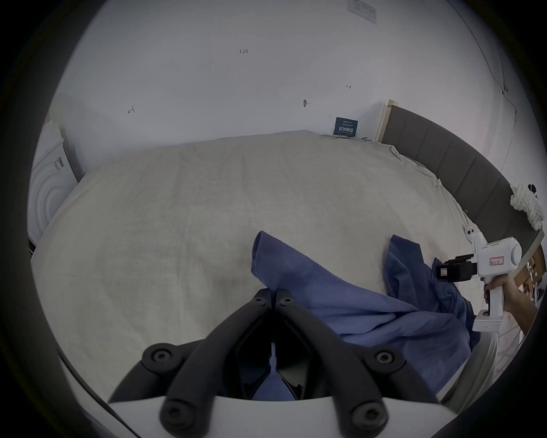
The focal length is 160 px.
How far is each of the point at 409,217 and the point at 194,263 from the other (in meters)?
0.55

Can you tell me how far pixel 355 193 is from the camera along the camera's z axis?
415 mm

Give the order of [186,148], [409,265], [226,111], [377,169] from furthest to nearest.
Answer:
[226,111], [186,148], [377,169], [409,265]

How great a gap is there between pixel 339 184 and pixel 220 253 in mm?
369

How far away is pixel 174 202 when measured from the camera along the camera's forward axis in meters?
0.35

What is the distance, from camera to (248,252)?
0.900ft

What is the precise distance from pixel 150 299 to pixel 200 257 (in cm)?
11.8

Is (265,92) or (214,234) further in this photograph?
(265,92)

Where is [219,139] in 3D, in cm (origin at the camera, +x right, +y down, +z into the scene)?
(-27.1, -39.9, 71.9)

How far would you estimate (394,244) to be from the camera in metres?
0.28

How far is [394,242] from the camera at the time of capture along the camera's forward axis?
28.6cm

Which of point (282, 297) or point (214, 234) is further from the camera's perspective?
point (214, 234)

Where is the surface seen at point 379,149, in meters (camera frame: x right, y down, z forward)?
(0.607, -0.405, 0.748)

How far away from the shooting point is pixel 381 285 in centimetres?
23.6

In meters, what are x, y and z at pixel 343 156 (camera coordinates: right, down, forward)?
(0.288, -0.261, 0.599)

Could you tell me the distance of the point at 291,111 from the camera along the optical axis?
2.547ft

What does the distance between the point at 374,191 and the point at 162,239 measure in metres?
0.57

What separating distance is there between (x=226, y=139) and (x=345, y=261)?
29.65 inches

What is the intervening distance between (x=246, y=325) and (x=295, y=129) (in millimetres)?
993

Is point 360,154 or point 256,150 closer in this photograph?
point 256,150

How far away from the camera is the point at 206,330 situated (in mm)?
179

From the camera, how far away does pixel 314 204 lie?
371 millimetres

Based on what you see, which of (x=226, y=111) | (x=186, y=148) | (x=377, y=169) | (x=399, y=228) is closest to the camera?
(x=399, y=228)
